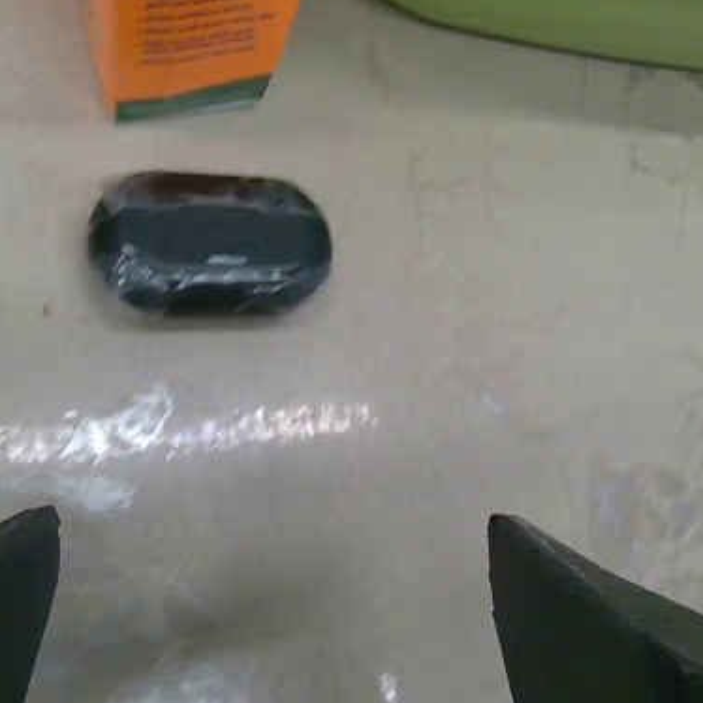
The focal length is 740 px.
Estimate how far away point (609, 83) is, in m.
0.28
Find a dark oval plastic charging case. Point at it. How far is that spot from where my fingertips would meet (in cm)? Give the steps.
Where the fingertips would meet: at (270, 529), depth ≈ 14.8 cm
Dark oval plastic charging case: at (209, 249), depth ≈ 18.7 cm
Ahead = object depth - fingertip depth = 18.7 - 14.8 = 3.9 cm
Right of the fingertips ≈ -1.8 cm
Down from the fingertips ≈ -6.5 cm
Straight-line distance = sqrt(ahead^2 + right^2 + down^2) = sqrt(3.9^2 + (-1.8)^2 + (-6.5)^2) = 7.8 cm
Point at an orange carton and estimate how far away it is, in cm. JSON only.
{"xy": [188, 27], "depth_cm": 17.1}
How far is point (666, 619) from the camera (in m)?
0.09
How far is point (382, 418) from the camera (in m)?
0.23
